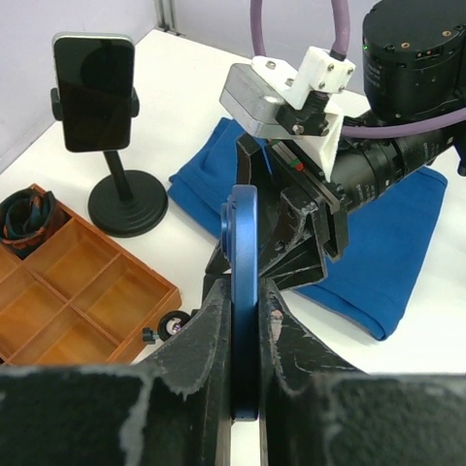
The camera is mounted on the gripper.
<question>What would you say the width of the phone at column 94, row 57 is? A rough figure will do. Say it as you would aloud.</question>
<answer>Three inches</answer>
